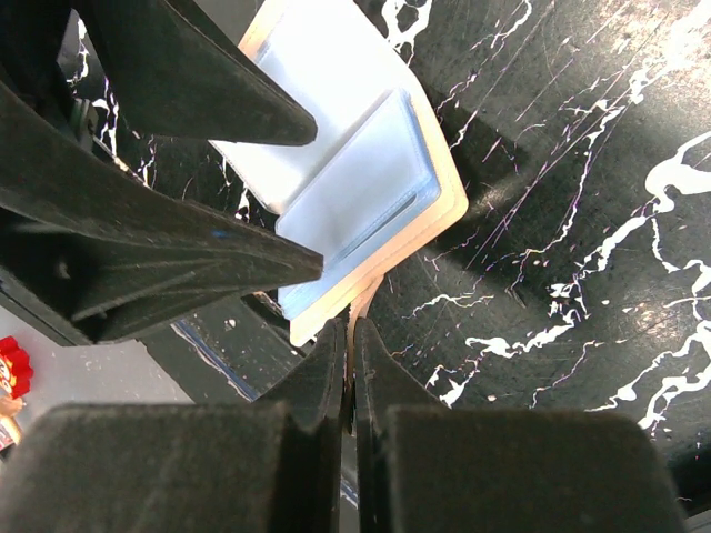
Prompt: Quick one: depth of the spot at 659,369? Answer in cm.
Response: 17.9

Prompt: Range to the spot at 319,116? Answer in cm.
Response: 20.5

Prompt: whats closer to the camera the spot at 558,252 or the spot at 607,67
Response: spot at 607,67

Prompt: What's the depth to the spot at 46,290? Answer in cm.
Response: 10.8

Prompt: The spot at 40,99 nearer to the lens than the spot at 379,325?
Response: yep

